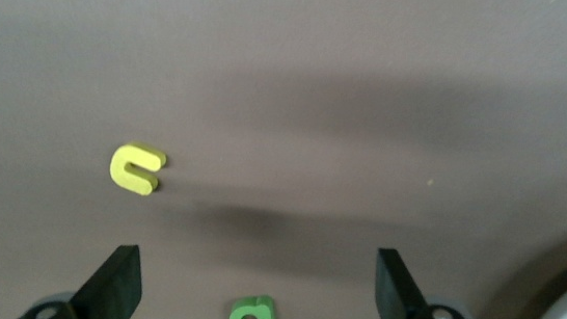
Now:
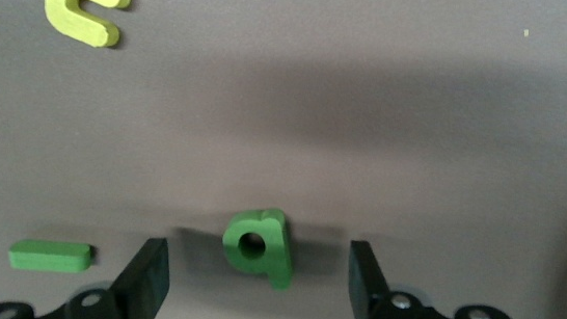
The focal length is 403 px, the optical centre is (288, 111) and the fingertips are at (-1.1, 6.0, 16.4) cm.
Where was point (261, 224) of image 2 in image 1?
[255, 309]
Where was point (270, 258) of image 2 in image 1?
out of view
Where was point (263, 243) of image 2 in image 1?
out of view
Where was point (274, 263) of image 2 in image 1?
out of view
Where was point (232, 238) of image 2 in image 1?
out of view
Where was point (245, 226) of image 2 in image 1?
[244, 310]
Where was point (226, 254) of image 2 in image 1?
out of view
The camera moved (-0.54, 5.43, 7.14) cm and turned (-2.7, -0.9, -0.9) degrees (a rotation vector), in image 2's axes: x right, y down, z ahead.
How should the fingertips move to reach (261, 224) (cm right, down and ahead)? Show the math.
In image 1: (255, 309)
Lens distortion: small
With the camera's turn undone = (255, 309) rotated by (2.7, 0.9, 0.9) degrees = (259, 285)
Disparity in y = 285 - 224 = 61 px
Pixels from centre = 285 - 111 = 174 px
Depth = (focal length × move down - pixels from centre × move ahead) / disparity = (403 × 5.43 - 174 × 7.14) / 61 = (2188.29 - 1242.36) / 61 = 945.93 / 61 = 15.5 cm
Right of the camera = (x - centre x) × depth / focal length = (261 - 288) × 15.5 / 403 = -1.0 cm
Down from the camera = (y - centre y) × depth / focal length = (224 - 111) × 15.5 / 403 = 4.3 cm
Offset = (right, down, depth) - fingertips = (-1.0, 4.3, 15.5) - (-1.1, 6.0, 16.4) = (0.1, -1.7, -0.9) cm
If I closed now, would that point be between the fingertips? maybe
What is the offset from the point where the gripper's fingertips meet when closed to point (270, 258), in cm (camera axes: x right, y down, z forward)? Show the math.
In image 1: out of view, so can't triangulate
Depth by eye ≈ 15.4 cm
Right of the camera = (x - centre x) × depth / focal length = (270 - 288) × 15.4 / 403 = -0.7 cm
Down from the camera = (y - centre y) × depth / focal length = (258 - 111) × 15.4 / 403 = 5.6 cm
Offset = (right, down, depth) - fingertips = (-0.7, 5.6, 15.4) - (-1.1, 6.0, 16.4) = (0.4, -0.4, -1.0) cm
If I closed now, would that point be between the fingertips? yes
